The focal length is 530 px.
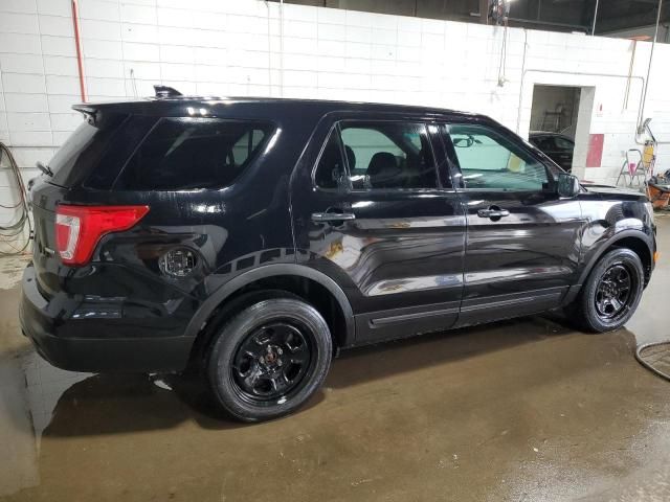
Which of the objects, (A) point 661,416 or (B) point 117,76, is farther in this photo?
(B) point 117,76

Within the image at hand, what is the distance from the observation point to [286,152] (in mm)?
2713

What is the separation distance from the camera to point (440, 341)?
12.9ft

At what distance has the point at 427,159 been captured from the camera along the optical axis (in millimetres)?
3152

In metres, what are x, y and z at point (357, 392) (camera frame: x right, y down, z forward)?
(0.13, 0.85, 3.18)

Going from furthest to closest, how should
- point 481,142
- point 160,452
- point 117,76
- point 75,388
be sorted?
point 117,76
point 481,142
point 75,388
point 160,452

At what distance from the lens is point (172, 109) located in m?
2.52

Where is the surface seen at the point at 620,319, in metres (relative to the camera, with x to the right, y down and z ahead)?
(2.23, 0.54, 4.16)

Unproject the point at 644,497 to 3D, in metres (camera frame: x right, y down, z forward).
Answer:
(1.35, 1.07, 2.31)

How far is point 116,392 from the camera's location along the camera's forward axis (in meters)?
3.10

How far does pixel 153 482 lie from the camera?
7.69 feet

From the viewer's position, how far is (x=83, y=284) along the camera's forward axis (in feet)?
7.75

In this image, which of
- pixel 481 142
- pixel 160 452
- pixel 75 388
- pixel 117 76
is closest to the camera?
pixel 160 452

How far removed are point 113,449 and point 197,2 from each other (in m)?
5.25

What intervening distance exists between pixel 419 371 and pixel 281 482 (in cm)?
137

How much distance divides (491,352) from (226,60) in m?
4.73

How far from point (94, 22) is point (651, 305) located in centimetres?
631

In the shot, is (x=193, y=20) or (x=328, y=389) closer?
(x=328, y=389)

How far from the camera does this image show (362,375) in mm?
3393

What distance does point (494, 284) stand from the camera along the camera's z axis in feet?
11.2

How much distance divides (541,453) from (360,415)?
0.93 meters

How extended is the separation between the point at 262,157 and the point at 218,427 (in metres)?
1.42
